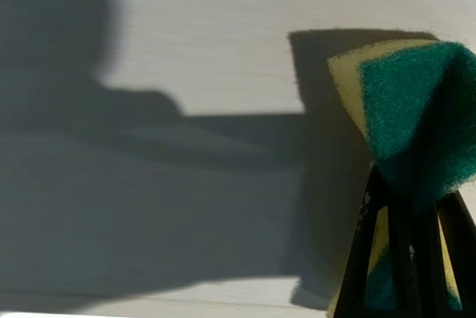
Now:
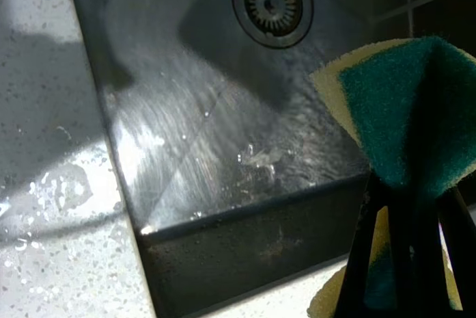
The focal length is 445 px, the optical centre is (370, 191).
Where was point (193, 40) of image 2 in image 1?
out of view
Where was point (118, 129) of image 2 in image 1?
out of view
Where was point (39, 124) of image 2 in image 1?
out of view
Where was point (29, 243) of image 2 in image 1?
out of view
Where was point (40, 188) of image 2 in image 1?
out of view
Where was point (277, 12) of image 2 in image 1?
out of view
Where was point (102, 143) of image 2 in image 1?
out of view
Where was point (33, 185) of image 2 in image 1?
out of view
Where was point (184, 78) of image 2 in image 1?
out of view
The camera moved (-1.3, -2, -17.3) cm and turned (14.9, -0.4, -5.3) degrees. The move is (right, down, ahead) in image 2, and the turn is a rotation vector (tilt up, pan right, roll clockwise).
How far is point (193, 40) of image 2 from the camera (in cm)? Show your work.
In image 1: out of view, so can't triangulate
Depth ≈ 55.3 cm
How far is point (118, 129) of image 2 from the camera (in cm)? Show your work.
In image 1: out of view, so can't triangulate
Depth ≈ 49.9 cm
